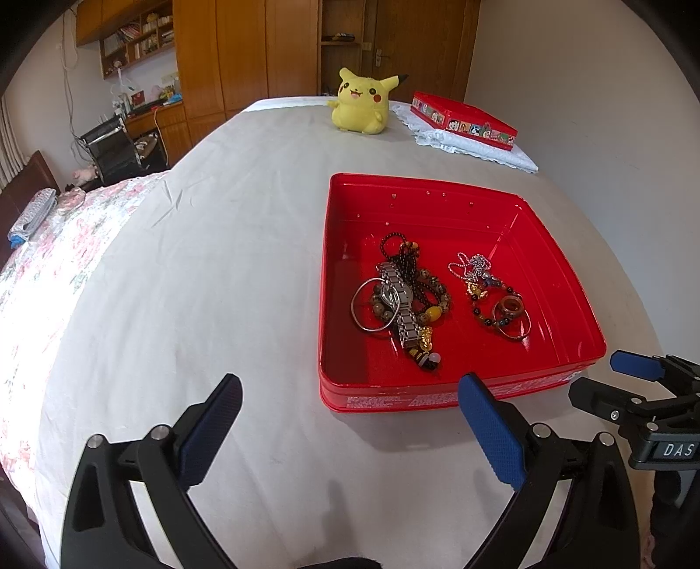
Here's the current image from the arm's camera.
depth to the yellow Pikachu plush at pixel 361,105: 463 mm.
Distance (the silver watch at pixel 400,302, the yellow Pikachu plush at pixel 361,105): 471 mm.
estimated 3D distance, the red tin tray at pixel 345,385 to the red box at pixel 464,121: 662 mm.
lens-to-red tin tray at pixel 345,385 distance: 141 mm.
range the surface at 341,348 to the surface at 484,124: 658 mm.
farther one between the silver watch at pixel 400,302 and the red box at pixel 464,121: The red box.
